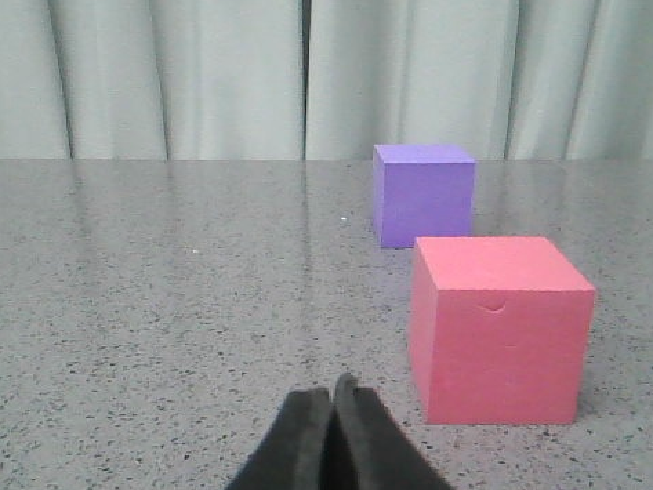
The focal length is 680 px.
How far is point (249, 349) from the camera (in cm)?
33.2
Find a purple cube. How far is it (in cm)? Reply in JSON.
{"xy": [421, 187], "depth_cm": 44.8}
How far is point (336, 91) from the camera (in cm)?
67.0
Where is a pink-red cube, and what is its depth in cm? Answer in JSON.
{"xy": [501, 304], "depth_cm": 25.7}
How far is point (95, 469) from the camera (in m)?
0.248
